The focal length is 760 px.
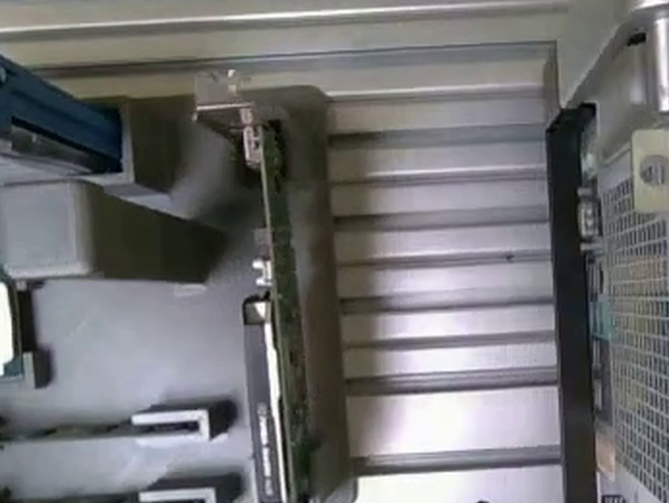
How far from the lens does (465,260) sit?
1.211 feet

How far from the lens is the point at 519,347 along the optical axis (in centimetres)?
36.2

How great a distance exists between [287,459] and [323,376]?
0.071 meters

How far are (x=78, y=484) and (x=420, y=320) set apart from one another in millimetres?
183

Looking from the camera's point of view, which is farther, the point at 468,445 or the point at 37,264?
the point at 468,445

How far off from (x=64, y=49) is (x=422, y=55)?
17.6 cm

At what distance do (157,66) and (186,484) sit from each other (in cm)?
20.3

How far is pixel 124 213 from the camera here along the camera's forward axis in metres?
0.277

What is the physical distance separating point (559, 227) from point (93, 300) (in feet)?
0.735

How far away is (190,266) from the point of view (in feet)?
1.168

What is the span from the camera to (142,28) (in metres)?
0.401

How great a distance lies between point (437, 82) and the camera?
37.7 centimetres

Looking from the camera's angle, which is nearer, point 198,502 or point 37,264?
point 37,264

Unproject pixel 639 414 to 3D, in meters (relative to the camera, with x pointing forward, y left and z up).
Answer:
(0.260, -0.110, -0.059)

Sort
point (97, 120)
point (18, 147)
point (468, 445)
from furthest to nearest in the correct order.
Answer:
point (468, 445)
point (97, 120)
point (18, 147)

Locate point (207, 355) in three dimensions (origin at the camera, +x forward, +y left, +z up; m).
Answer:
(0.371, 0.059, -0.050)

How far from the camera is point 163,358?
1.228 ft

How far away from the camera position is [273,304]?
29.9 centimetres

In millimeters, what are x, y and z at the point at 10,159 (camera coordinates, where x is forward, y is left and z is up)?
(310, 120, 34)

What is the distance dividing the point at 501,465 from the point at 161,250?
18.7 centimetres

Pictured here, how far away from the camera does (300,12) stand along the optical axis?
0.390 m

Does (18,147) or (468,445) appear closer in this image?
(18,147)

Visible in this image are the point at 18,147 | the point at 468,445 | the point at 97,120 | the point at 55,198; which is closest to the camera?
the point at 55,198
